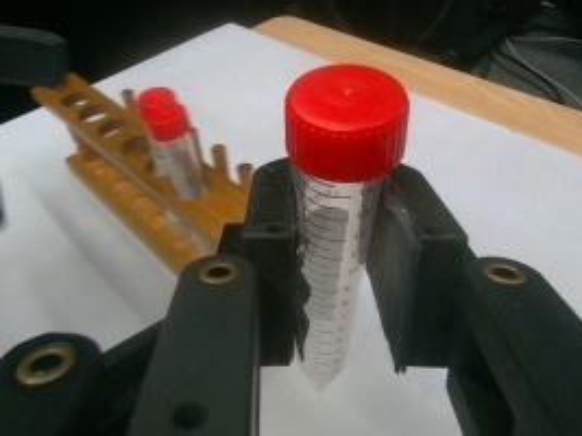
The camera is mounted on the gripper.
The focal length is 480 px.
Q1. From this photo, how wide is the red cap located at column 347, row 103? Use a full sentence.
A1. The physical width of the red cap located at column 347, row 103 comes out to 0.018 meters.

